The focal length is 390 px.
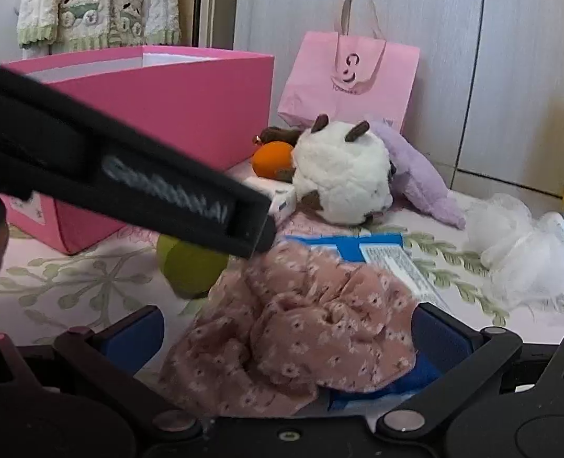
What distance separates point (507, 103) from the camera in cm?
85.9

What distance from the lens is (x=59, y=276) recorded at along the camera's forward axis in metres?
0.206

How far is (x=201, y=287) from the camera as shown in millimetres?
205

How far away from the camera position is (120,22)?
3.403ft

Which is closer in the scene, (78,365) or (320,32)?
(78,365)

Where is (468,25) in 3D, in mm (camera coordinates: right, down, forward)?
(477, -519, 819)

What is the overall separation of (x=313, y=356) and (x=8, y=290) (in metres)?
0.181

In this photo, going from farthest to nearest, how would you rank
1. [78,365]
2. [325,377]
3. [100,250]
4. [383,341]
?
[100,250], [383,341], [325,377], [78,365]

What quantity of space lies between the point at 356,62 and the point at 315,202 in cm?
73.7

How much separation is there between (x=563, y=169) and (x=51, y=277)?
1.133 m

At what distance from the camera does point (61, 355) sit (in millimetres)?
74

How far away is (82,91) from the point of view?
7.63 inches

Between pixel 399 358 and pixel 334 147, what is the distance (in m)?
0.173

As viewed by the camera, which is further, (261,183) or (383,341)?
(261,183)

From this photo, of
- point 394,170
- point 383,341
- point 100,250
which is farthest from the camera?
point 394,170

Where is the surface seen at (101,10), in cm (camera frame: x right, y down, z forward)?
(-54.9, -65.7, 95.5)

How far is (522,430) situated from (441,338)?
5.6cm

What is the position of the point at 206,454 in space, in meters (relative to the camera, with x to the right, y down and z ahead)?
(-0.012, 0.034, 0.051)

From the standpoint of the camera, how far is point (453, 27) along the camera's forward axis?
83.7 centimetres

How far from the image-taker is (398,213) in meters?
0.326

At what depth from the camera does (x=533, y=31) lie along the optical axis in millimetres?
747

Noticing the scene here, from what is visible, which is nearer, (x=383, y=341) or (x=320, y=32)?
(x=383, y=341)

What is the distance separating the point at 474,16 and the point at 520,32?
13.1cm
